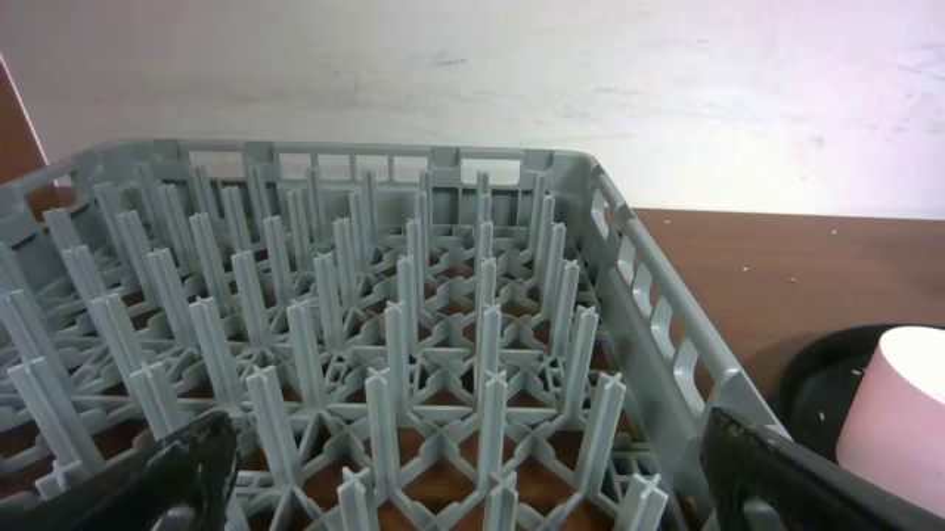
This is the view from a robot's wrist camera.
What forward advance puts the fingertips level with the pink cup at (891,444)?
109 mm
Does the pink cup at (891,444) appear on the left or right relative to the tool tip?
Right
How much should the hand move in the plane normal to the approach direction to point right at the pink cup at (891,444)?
215 mm to the right / 118 mm down
